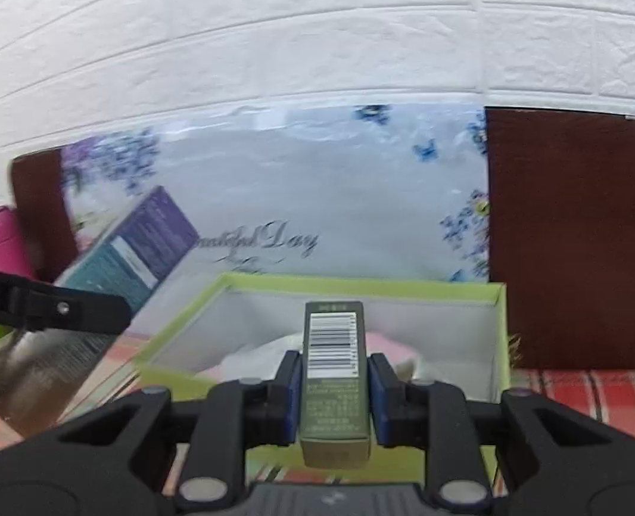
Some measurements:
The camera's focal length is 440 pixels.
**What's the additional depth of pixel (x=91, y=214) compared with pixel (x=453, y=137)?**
15.3 centimetres

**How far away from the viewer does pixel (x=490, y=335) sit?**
37.3 centimetres

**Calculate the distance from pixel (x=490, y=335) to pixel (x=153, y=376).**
28.7 centimetres

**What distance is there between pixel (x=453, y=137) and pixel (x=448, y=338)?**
18.0 centimetres

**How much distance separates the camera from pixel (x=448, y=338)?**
39.1 centimetres

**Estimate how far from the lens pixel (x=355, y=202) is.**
38.3 centimetres

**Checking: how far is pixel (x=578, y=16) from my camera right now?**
28.0 centimetres

